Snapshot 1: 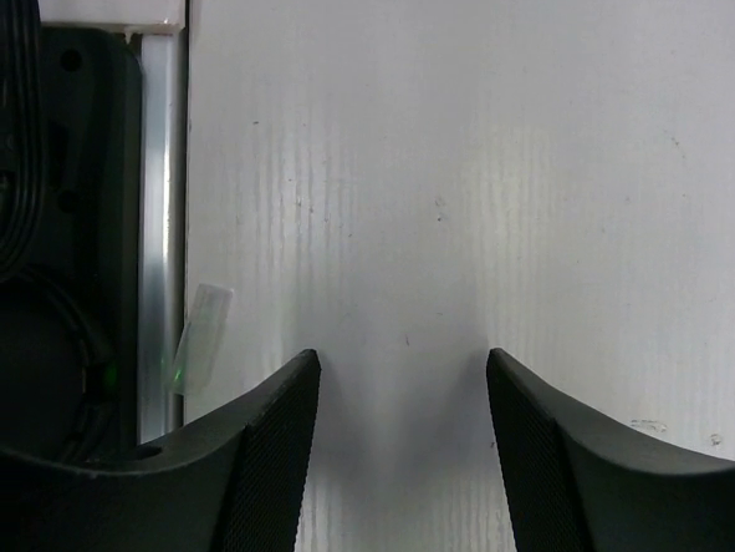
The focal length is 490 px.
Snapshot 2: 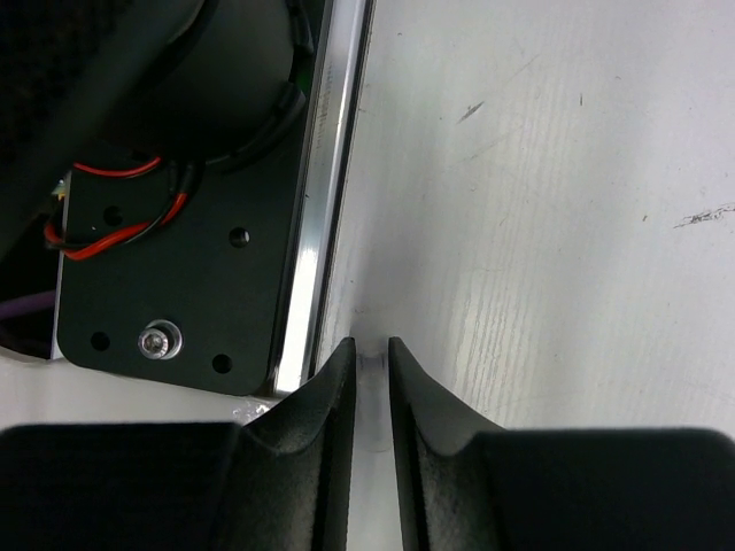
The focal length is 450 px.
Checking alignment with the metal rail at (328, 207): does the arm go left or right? left
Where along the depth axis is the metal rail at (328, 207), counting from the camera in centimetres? 14.4
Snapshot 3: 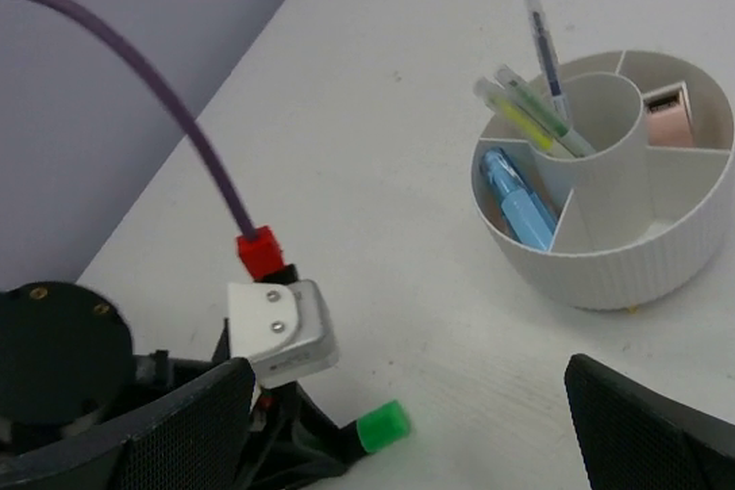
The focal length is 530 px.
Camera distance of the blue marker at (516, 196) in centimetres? 32.7
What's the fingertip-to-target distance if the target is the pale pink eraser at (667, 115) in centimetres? 23.9
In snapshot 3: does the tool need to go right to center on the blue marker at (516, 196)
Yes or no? Yes
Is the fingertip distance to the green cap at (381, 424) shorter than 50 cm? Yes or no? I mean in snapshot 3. Yes
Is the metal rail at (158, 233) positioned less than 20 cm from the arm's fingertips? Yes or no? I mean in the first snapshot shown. Yes
